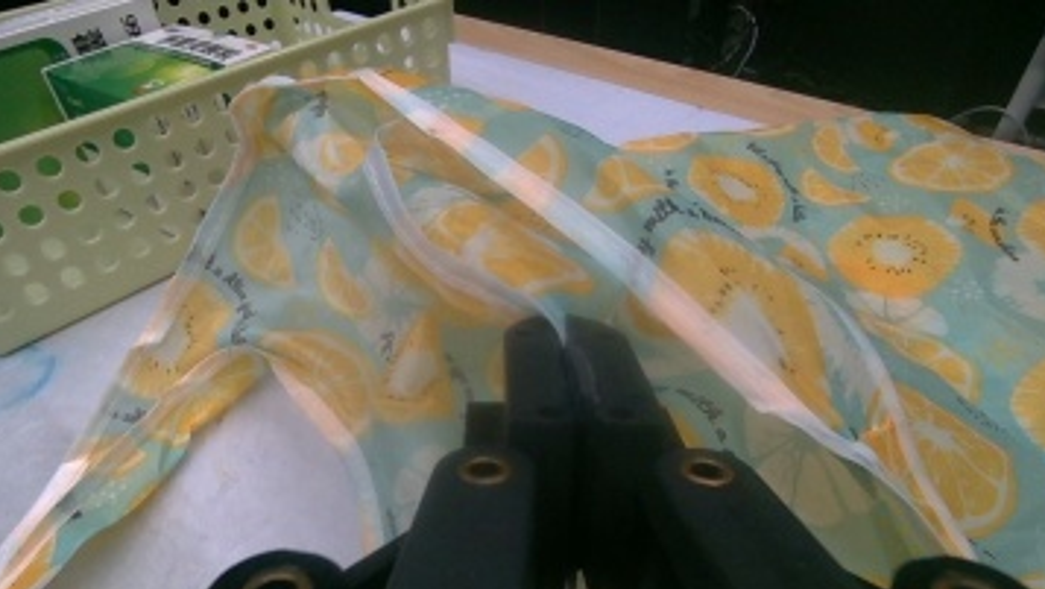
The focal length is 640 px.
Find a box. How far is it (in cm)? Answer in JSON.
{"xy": [174, 54], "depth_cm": 30.0}
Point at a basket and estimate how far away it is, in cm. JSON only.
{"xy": [42, 227], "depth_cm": 25.0}
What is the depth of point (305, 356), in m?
0.22
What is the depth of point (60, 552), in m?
0.19
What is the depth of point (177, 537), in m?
0.20
